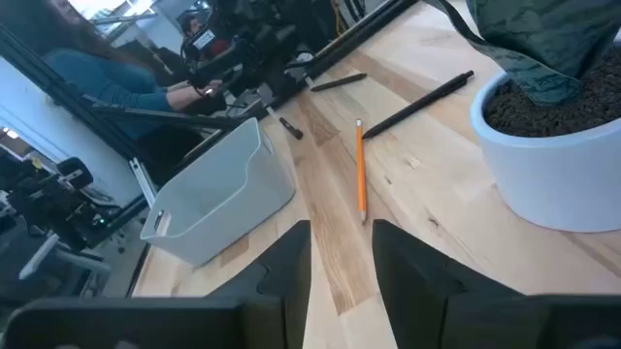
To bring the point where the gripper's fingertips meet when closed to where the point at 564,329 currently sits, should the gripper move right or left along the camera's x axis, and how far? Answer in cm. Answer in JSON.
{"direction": "right", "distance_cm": 1.9}

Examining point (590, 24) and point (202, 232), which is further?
point (202, 232)

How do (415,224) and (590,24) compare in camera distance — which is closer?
(590,24)

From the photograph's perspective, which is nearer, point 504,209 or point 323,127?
point 504,209

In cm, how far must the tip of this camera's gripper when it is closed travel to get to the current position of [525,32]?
12.0

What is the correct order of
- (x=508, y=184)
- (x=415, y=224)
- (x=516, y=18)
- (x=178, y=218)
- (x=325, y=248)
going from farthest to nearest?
1. (x=178, y=218)
2. (x=325, y=248)
3. (x=415, y=224)
4. (x=508, y=184)
5. (x=516, y=18)

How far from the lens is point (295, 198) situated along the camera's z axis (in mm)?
404

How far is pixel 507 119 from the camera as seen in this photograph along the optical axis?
18.7 centimetres

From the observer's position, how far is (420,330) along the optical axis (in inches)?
2.76

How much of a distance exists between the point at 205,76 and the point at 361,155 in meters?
0.589

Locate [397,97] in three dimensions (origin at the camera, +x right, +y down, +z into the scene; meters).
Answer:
(0.115, -0.108, 0.433)

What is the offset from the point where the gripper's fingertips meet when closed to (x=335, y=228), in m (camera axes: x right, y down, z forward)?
(0.012, 0.034, 0.211)

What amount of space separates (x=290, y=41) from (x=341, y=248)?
0.966 m

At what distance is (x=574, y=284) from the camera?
173 millimetres

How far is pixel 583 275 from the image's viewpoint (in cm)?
17.4

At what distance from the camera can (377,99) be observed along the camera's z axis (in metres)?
0.461

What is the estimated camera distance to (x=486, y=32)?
143mm

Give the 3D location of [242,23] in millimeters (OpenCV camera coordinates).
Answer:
(-142, -304, 626)

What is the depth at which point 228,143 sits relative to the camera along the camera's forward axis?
1.568 feet

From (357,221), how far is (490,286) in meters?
0.247

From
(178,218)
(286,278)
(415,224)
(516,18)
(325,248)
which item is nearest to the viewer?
(286,278)

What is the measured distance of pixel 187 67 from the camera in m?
0.797

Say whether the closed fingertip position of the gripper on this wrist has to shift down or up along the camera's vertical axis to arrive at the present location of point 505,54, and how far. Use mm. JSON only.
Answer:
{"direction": "up", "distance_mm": 78}

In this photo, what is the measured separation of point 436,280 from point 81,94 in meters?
0.788

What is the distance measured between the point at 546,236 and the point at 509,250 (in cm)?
2.3

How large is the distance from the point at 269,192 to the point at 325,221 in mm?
86

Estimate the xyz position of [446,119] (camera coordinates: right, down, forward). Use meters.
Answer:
(0.143, -0.060, 0.337)
